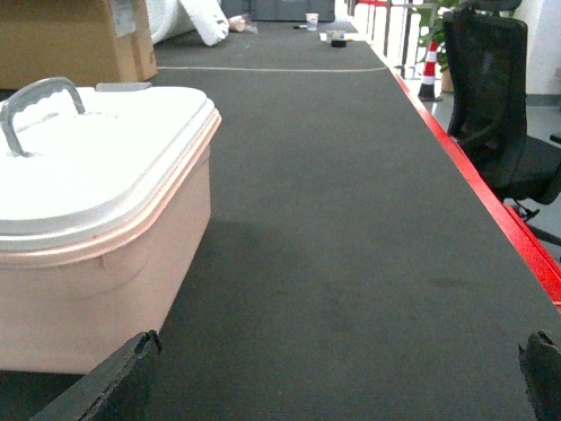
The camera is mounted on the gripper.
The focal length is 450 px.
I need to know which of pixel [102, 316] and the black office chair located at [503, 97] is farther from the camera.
I'd go with the black office chair located at [503, 97].
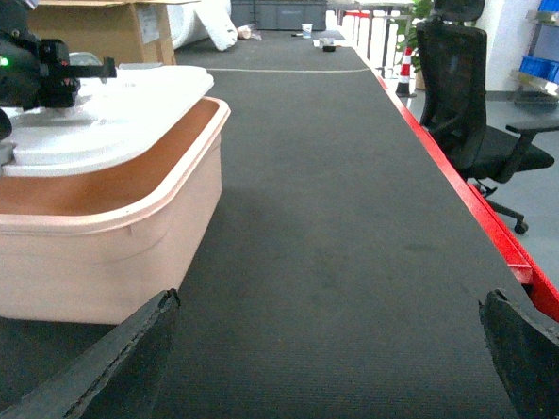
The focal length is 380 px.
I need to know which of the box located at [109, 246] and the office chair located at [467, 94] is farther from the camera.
I'd go with the office chair.
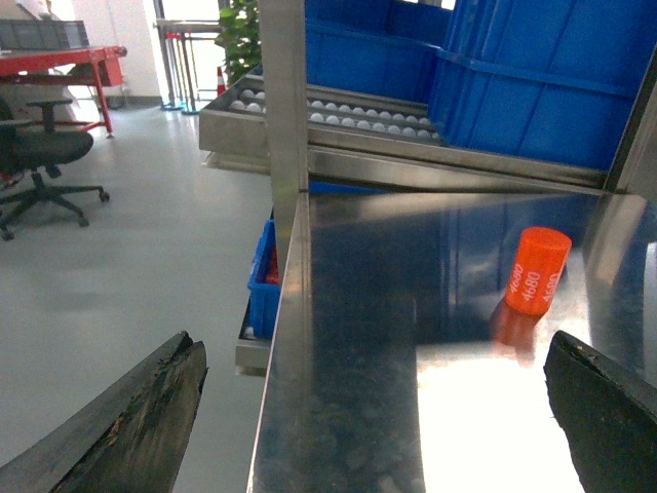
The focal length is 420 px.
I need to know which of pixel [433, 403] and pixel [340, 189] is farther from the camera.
I'd go with pixel [340, 189].
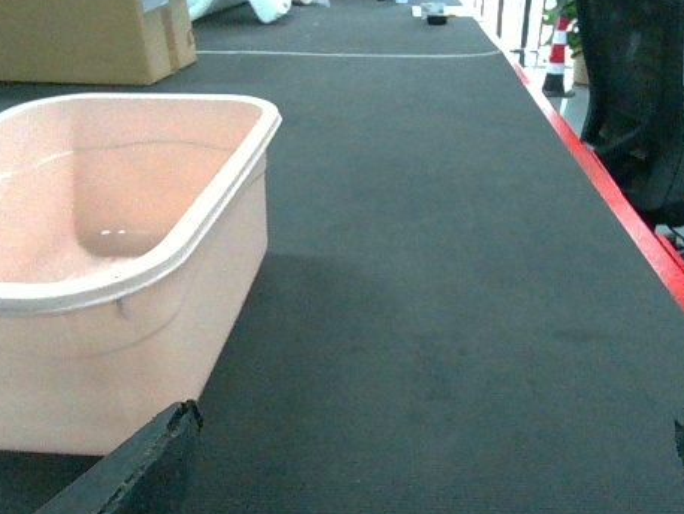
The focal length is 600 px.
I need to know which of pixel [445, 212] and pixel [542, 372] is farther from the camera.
I'd go with pixel [445, 212].
